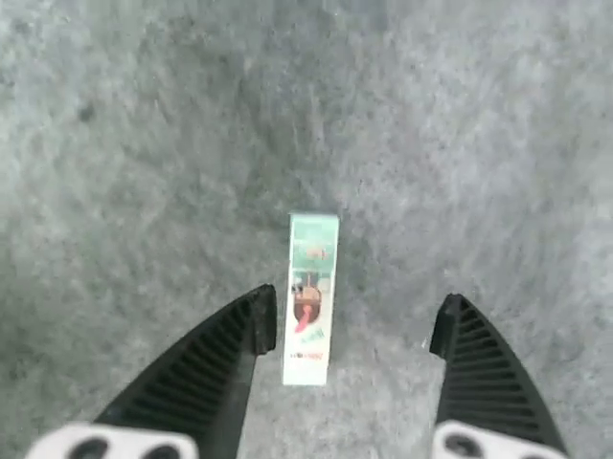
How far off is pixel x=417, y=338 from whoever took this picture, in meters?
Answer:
0.170 meters.
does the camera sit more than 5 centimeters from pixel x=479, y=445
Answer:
Yes.
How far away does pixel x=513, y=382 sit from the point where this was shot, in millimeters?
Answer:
91 millimeters.
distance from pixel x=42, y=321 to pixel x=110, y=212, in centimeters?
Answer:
5.1 centimeters.
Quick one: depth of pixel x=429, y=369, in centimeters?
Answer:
17.1 centimeters.
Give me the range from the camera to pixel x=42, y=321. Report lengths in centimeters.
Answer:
16.7 centimeters.
